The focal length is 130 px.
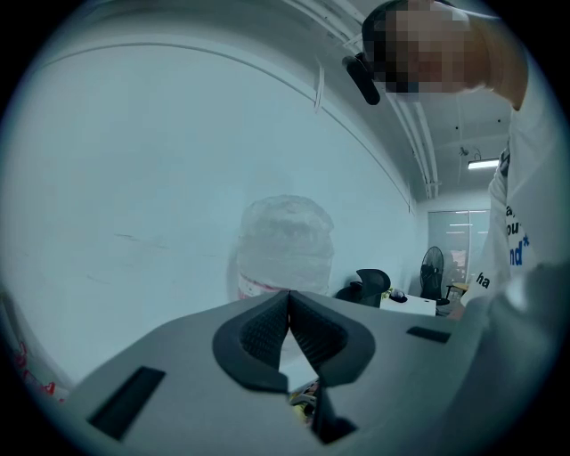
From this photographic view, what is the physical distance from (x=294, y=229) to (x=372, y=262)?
3.562 ft

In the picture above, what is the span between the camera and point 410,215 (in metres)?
2.094

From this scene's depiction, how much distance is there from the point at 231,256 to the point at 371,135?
66.89 inches

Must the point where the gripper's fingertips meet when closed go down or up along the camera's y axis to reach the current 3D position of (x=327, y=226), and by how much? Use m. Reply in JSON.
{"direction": "up", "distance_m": 0.052}

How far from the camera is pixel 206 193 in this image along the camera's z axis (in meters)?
0.396

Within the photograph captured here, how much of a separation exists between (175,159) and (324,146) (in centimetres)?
73.5

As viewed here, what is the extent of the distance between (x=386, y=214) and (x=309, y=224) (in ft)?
4.578

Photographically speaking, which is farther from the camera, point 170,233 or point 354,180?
point 354,180

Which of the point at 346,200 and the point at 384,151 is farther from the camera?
the point at 384,151

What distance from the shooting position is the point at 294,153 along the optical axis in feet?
1.927

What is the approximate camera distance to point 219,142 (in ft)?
1.348

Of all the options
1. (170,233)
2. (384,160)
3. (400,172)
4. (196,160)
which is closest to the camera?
(170,233)

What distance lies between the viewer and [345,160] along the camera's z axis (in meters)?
0.813

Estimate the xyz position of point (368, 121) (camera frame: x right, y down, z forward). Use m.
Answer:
(0.912, -1.173, 1.142)

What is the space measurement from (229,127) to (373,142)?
1434 millimetres

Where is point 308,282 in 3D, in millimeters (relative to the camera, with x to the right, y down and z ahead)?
(49, 127, 285)

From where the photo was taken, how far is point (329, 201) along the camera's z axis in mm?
712

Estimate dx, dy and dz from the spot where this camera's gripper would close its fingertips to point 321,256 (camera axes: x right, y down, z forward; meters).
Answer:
(0.071, 0.018, 0.191)

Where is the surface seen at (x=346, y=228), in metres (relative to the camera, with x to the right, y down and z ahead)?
(0.375, 0.015, 0.797)

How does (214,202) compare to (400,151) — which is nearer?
(214,202)

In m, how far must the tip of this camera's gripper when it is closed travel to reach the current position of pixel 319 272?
0.209

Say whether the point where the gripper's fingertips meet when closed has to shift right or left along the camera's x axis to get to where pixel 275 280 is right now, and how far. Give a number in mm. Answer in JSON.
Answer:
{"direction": "left", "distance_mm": 31}

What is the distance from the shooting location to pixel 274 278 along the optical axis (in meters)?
0.268

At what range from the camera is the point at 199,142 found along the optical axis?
1.223 feet

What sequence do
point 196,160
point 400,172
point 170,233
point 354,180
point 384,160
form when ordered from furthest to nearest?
1. point 400,172
2. point 384,160
3. point 354,180
4. point 196,160
5. point 170,233

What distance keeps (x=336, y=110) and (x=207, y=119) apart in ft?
3.015

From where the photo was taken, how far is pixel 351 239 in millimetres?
825
